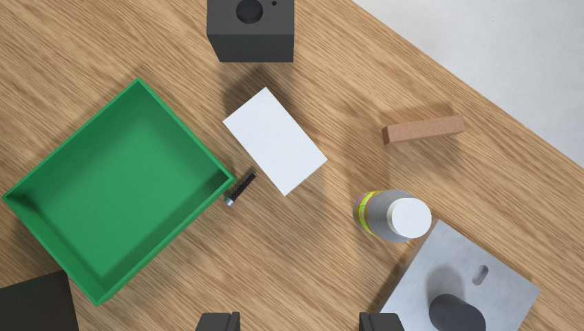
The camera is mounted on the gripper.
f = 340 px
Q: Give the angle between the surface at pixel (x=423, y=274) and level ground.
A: 0 deg.
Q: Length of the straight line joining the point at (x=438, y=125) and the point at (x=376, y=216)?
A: 0.141 m.
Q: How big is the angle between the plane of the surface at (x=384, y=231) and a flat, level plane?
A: 67 deg.
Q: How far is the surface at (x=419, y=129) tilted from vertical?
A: 90 deg.
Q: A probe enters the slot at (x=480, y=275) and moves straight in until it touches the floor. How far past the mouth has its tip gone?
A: 0.007 m.
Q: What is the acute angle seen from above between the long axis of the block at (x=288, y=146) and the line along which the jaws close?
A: 50 deg.
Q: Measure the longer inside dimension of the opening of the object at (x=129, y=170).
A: 0.176 m.
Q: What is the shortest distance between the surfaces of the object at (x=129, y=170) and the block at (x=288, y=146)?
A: 0.028 m.
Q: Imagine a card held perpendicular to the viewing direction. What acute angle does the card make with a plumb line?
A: 84 deg.
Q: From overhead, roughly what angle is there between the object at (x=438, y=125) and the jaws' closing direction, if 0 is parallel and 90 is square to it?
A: 8 deg.
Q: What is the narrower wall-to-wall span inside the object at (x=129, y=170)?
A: 0.141 m.
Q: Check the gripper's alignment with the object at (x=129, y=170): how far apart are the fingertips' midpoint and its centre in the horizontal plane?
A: 0.183 m.
